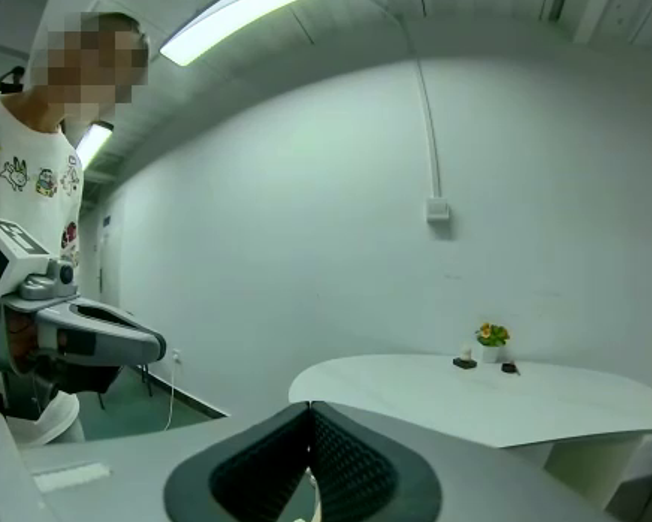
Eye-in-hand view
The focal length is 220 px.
depth reading for the small potted plant at pixel (492, 337):
26.8 inches
measured depth of the curved white desk at pixel (495, 395):
18.0 inches
point-to-point distance the small potted plant at pixel (492, 337)–the spot at (406, 132):
35.7 inches
depth reading for the spot at (370, 368):
26.9 inches
the spot at (301, 235) depth from viewpoint:
43.1 inches
the spot at (406, 132) observed depth:
37.3 inches
the spot at (370, 368)–the curved white desk at pixel (495, 395) distance:
15.0 inches
range to the spot at (111, 186):
95.0 inches
